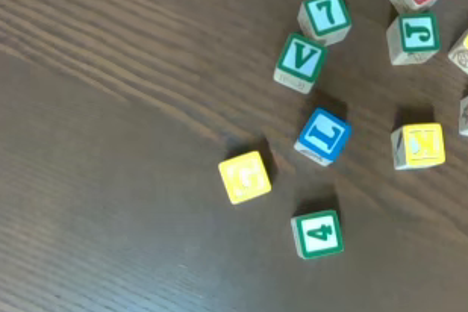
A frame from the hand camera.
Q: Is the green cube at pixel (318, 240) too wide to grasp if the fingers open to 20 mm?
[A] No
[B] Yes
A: B
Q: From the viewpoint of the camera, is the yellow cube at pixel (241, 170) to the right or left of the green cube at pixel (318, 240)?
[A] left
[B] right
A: A
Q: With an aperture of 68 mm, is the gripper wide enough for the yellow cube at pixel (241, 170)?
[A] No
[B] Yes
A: B
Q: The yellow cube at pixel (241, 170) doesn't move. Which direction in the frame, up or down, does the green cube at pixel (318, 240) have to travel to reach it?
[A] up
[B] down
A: A
